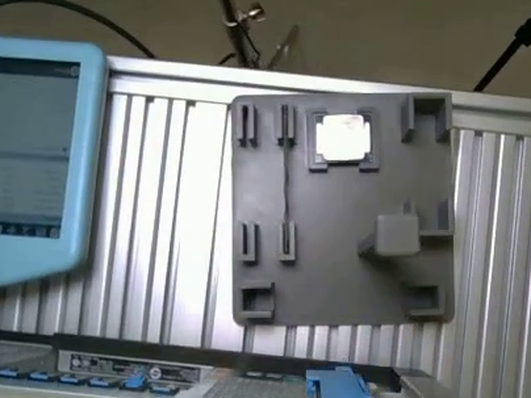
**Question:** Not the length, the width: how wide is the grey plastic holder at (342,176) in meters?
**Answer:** To fit around the grey plastic holder at (342,176), the fingers should spread 0.20 m.

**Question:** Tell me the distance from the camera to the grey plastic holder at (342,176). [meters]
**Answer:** The grey plastic holder at (342,176) lies at roughly 0.49 m from the camera.

